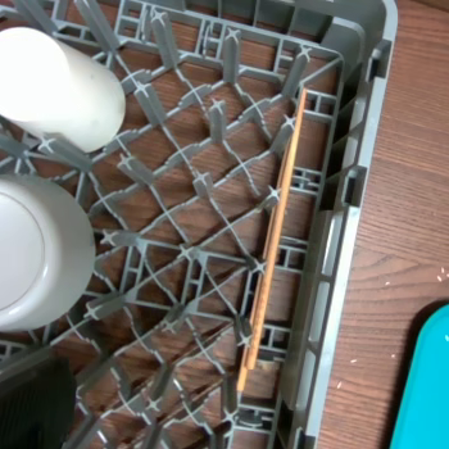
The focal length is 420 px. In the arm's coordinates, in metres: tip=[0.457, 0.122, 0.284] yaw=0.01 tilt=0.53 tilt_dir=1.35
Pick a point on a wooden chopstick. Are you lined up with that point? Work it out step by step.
Wooden chopstick: pixel (288, 167)
Where the gripper would land: (231, 288)
Offset right in the picture ~ 0.042 m
Offset up in the picture ~ 0.099 m
Picture right, in the arm's axes = (cos(yaw), sin(yaw)) = (cos(0.01), sin(0.01)) = (1.000, 0.010)
Picture up, in the arm's axes = (-sin(yaw), cos(yaw)) = (-0.010, 1.000)
Move = offset right * picture right + offset up * picture up = 0.042 * (1.000, 0.010) + 0.099 * (-0.010, 1.000) = (0.041, 0.099) m
Target = tip + move = (0.457, 0.122) + (0.041, 0.099) = (0.498, 0.221) m
Distance to move = sqrt(0.041**2 + 0.099**2) = 0.107 m
Lined up (within 0.02 m)? 0.107 >= 0.02, so no
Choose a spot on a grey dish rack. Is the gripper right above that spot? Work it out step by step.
Grey dish rack: pixel (327, 37)
Where the gripper would land: (231, 288)
Offset right in the picture ~ 0.079 m
Offset up in the picture ~ 0.219 m
Picture right, in the arm's axes = (cos(yaw), sin(yaw)) = (cos(0.01), sin(0.01)) = (1.000, 0.010)
Picture up, in the arm's axes = (-sin(yaw), cos(yaw)) = (-0.010, 1.000)
Move = offset right * picture right + offset up * picture up = 0.079 * (1.000, 0.010) + 0.219 * (-0.010, 1.000) = (0.077, 0.220) m
Target = tip + move = (0.457, 0.122) + (0.077, 0.220) = (0.534, 0.342) m
Distance to move = sqrt(0.077**2 + 0.220**2) = 0.233 m
Lined up (within 0.02 m)? 0.233 >= 0.02, so no
